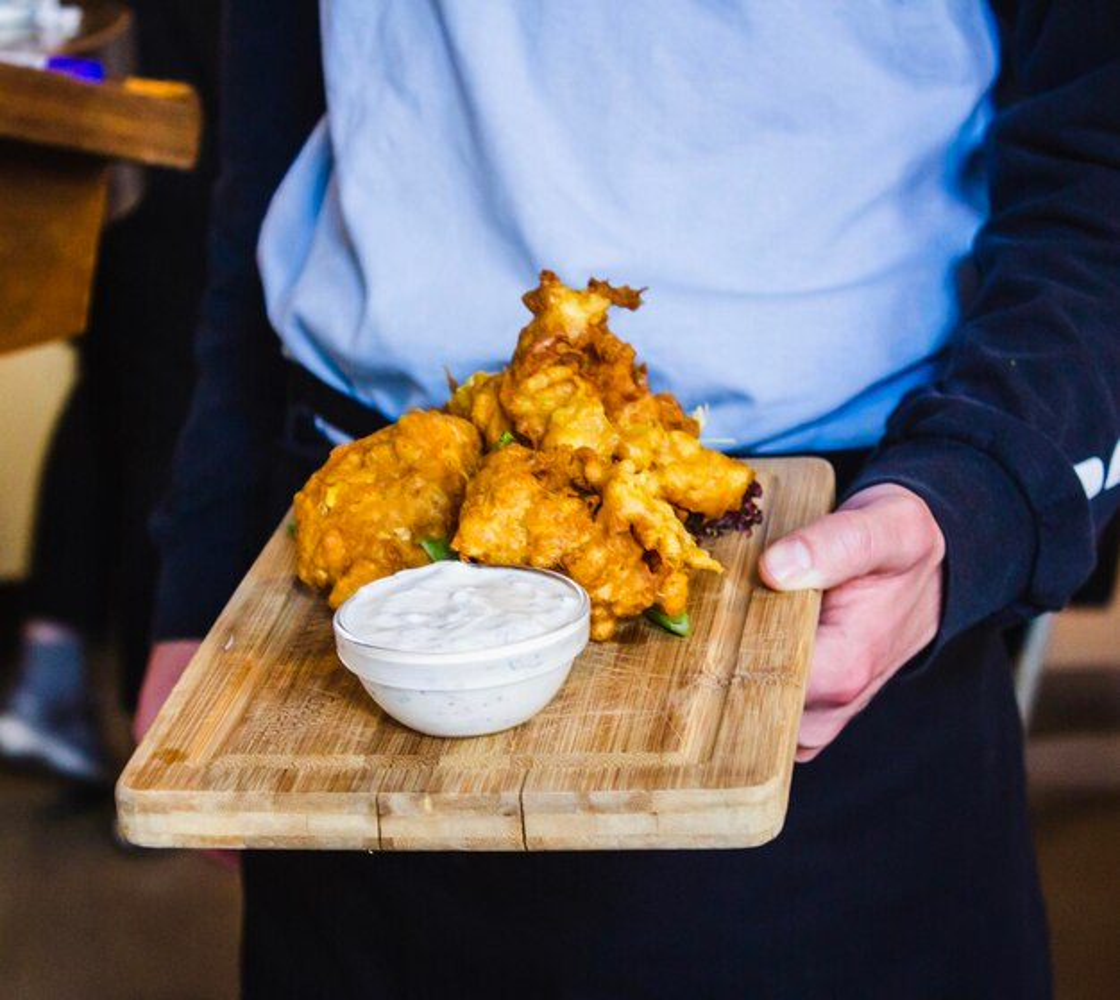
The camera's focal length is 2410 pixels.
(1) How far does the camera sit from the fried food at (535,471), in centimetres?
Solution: about 89.1 cm
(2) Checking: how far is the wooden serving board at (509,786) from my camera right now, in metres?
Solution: about 0.801 m
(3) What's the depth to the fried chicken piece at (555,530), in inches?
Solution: about 34.8 in
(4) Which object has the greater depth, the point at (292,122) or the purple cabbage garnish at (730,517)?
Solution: the point at (292,122)
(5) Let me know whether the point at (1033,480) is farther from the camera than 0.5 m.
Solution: yes
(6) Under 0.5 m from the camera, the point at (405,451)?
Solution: no
